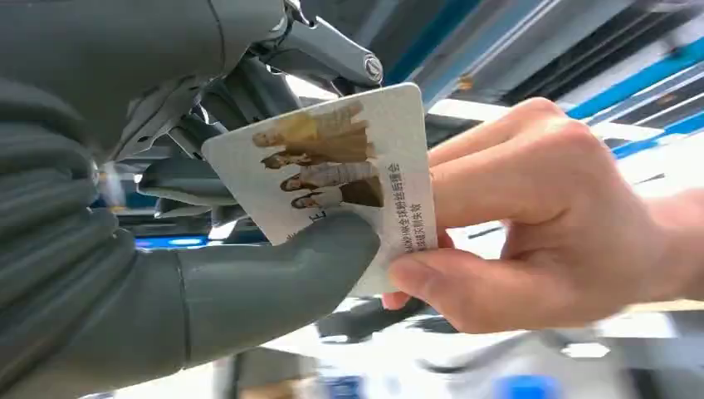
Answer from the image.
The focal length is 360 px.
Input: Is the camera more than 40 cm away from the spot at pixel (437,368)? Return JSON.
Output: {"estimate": false}
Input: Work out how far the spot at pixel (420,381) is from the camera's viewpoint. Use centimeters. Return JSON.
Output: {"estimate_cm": 26.8}
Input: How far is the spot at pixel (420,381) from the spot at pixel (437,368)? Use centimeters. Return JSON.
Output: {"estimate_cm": 1.6}
